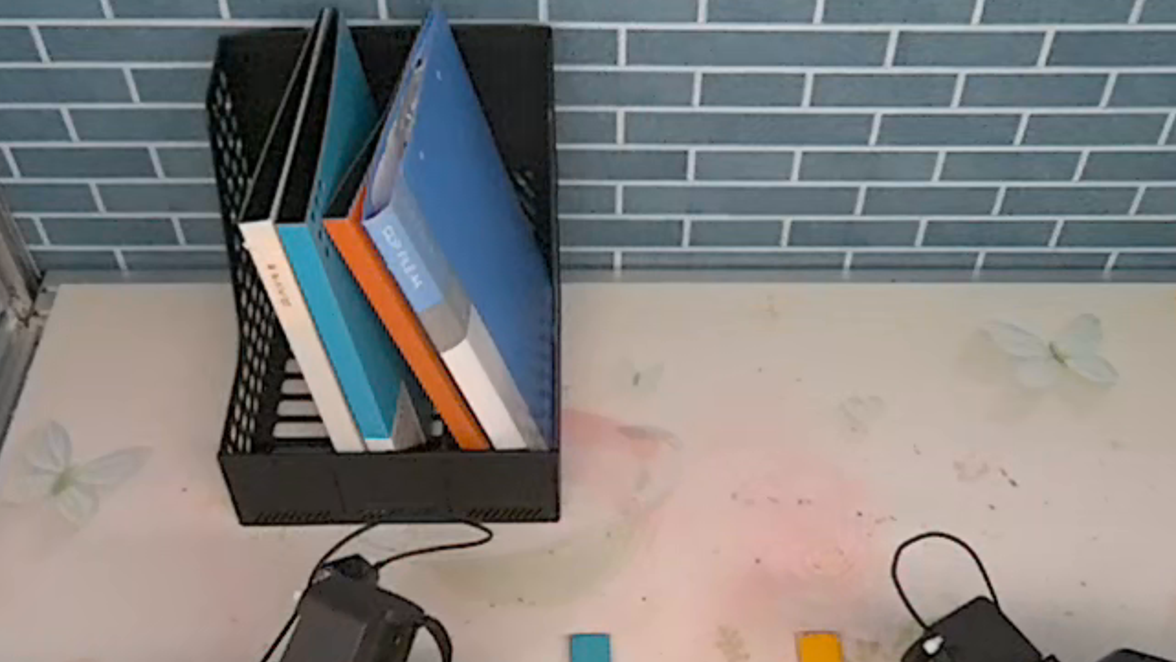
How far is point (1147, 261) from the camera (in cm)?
128.1
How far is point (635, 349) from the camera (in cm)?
120.0
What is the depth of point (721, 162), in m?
1.18
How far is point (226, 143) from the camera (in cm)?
102.9
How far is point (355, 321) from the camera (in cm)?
90.7
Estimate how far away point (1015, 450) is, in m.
1.14
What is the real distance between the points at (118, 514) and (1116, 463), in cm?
81.5
